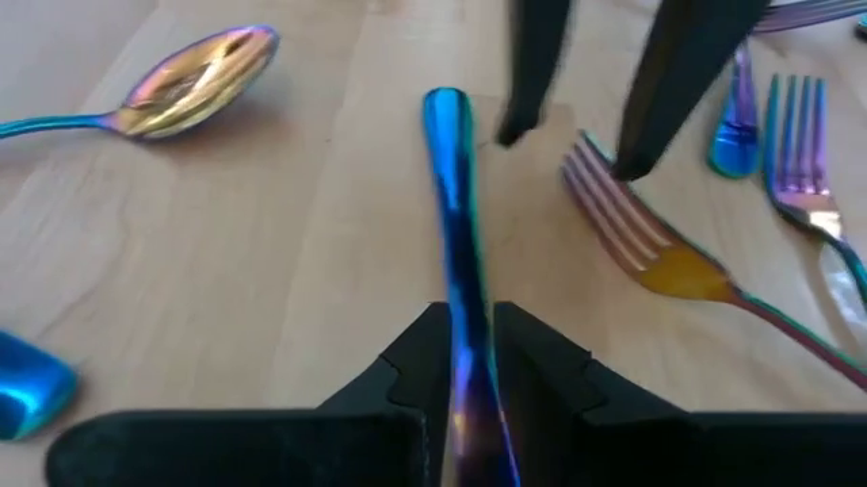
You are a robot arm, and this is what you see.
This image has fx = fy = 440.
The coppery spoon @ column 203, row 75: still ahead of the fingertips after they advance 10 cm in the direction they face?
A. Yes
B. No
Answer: B
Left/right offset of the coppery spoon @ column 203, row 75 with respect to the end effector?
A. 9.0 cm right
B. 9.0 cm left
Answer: B
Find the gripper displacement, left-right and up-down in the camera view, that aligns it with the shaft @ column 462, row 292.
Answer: 0.3 cm left / 0.0 cm up
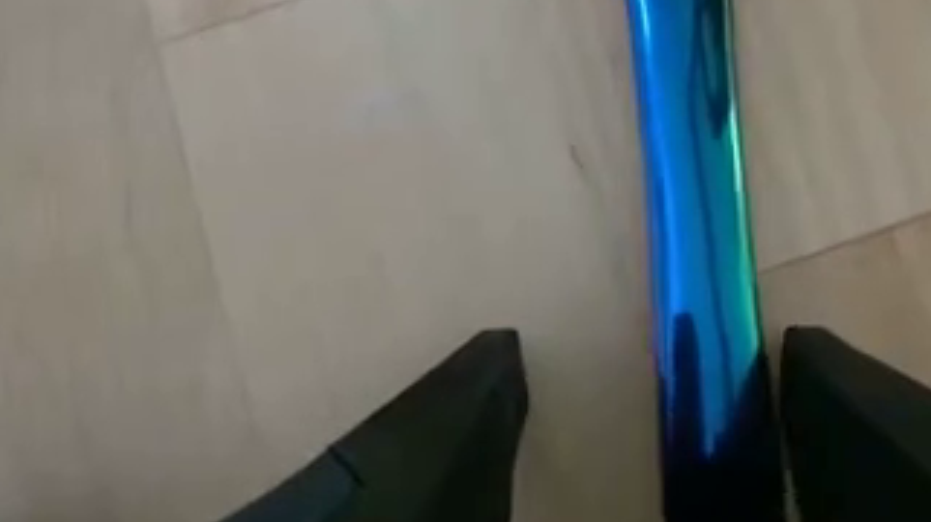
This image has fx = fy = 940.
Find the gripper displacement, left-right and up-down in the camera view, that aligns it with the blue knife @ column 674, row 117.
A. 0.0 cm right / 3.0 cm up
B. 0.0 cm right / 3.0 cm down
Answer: A
